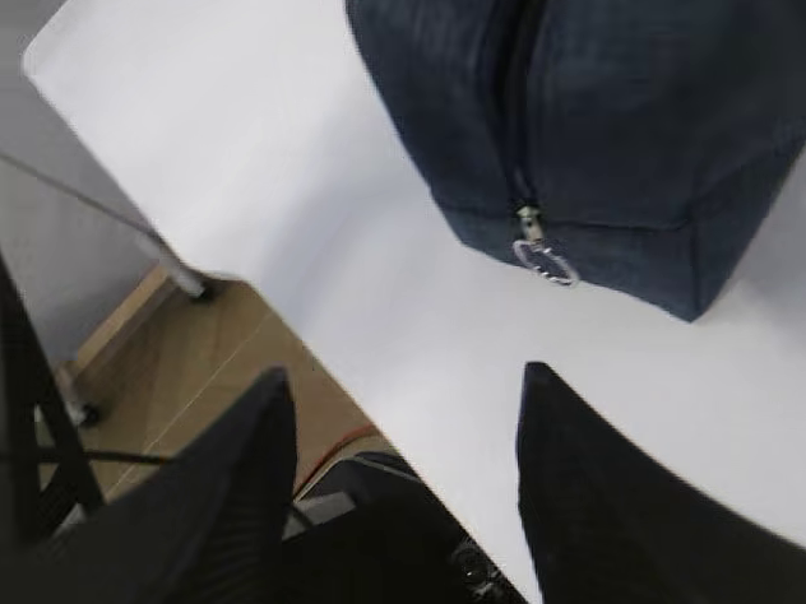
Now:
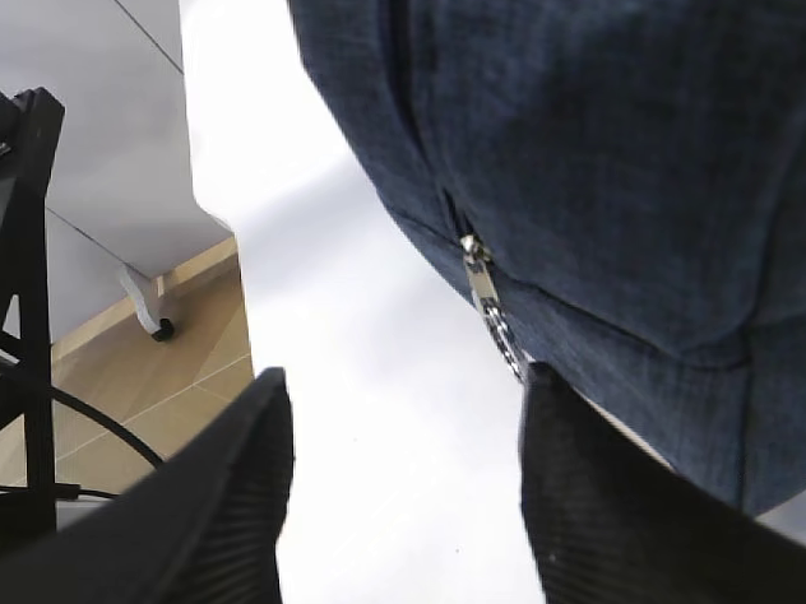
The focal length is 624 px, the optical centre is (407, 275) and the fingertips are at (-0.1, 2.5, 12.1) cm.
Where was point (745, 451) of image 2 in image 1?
[697, 269]
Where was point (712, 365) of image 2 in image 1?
[677, 226]
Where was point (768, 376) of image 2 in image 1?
[701, 223]
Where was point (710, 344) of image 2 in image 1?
[675, 217]
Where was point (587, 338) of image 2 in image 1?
[602, 241]
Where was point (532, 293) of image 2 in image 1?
[569, 227]
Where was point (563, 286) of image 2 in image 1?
[591, 215]
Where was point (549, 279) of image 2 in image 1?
[583, 214]
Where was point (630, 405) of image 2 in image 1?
[627, 271]
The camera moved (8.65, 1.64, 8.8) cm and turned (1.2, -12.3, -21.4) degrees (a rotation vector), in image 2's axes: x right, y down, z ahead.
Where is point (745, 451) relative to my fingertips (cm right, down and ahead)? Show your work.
Match in image 1: (697, 269)
Lens distortion: small
Without the rotation = (697, 269) rotated by (-1.2, 12.3, 21.4) degrees = (855, 430)
Parallax in x = 855 - 745 = 110 px
Pixels from centre = 855 - 407 = 448 px
Depth = (focal length * move right - pixels from centre * move ahead) / parallax = (624 * 8.65 - 448 * 8.8) / 110 = (5397.6 - 3942.4) / 110 = 1455.2 / 110 = 13.2 cm
Right of the camera = (x - centre x) * depth / focal length = (745 - 407) * 13.2 / 624 = 7.1 cm
Down from the camera = (y - centre y) * depth / focal length = (451 - 275) * 13.2 / 624 = 3.7 cm
Offset = (right, down, depth) - fingertips = (7.1, 3.7, 13.2) - (-0.1, 2.5, 12.1) = (7.2, 1.2, 1.1) cm
Between the fingers? no
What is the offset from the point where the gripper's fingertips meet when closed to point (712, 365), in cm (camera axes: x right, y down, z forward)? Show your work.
Match in image 1: (677, 226)
Lens distortion: small
Without the rotation = (677, 226) rotated by (-1.2, 12.3, 21.4) degrees = (849, 375)
Parallax in x = 849 - 712 = 137 px
Pixels from centre = 849 - 407 = 442 px
Depth = (focal length * move right - pixels from centre * move ahead) / parallax = (624 * 8.65 - 442 * 8.8) / 137 = (5397.6 - 3889.6) / 137 = 1508 / 137 = 11.0 cm
Right of the camera = (x - centre x) * depth / focal length = (712 - 407) * 11.0 / 624 = 5.4 cm
Down from the camera = (y - centre y) * depth / focal length = (365 - 275) * 11.0 / 624 = 1.6 cm
Offset = (right, down, depth) - fingertips = (5.4, 1.6, 11.0) - (-0.1, 2.5, 12.1) = (5.5, -0.9, -1.1) cm
Between the fingers? no
